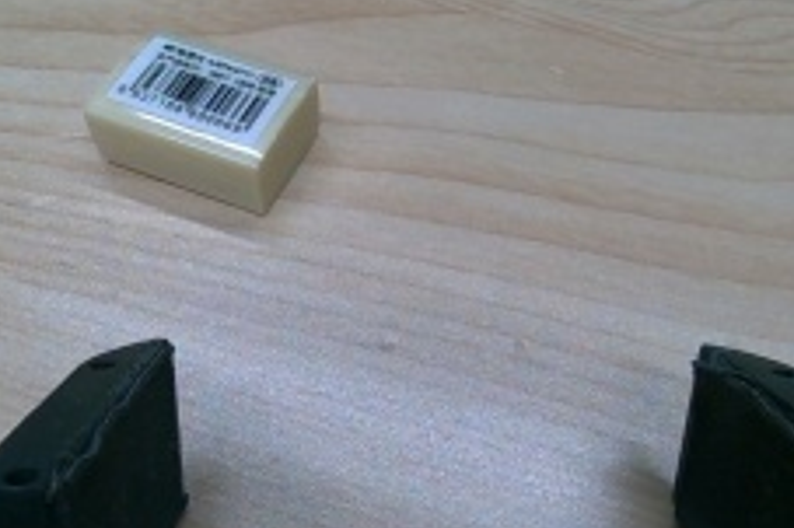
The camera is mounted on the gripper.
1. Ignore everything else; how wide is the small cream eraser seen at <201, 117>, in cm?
2.3 centimetres
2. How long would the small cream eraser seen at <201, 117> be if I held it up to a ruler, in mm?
34 millimetres
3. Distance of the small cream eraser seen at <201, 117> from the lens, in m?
0.121 metres
